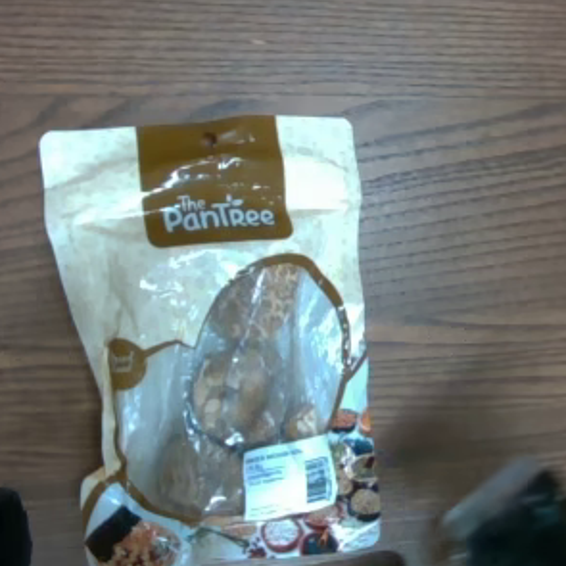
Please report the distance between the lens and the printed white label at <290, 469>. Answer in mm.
315 millimeters
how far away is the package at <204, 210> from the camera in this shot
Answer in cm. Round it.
30 centimeters
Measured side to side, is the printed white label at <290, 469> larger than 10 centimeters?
No
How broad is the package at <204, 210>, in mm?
133 millimeters
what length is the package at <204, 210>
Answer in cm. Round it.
22 centimeters
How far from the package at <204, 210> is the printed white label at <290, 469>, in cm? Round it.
14 centimeters
